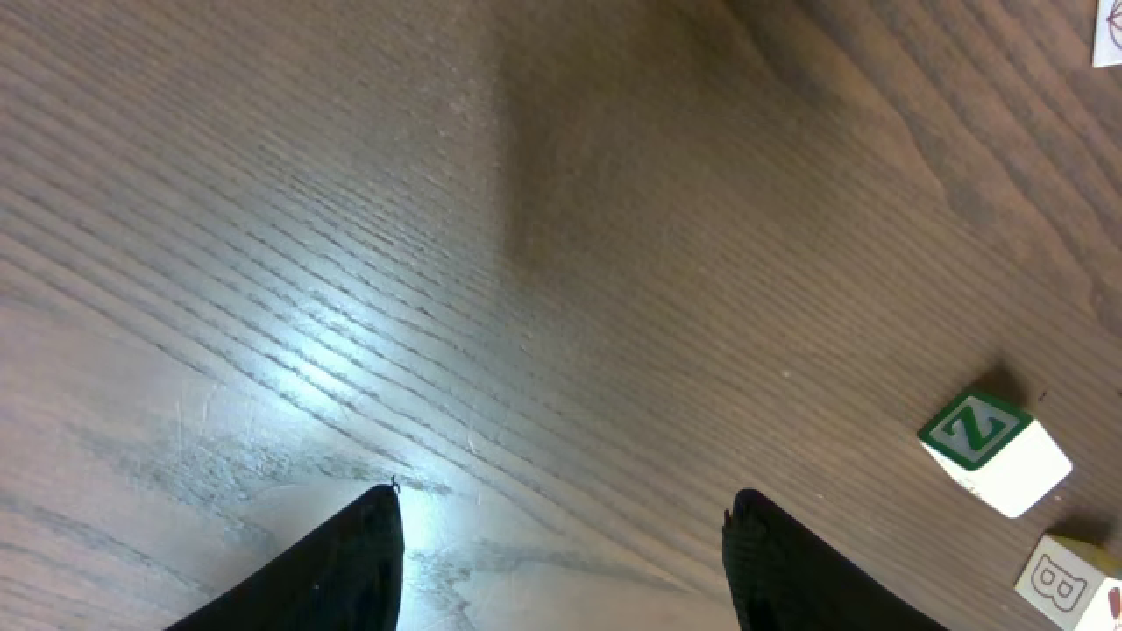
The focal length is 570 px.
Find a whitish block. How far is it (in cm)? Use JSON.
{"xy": [984, 437], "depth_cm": 21.0}
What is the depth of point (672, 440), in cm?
21.5
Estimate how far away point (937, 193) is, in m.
0.204
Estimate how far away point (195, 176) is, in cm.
17.0
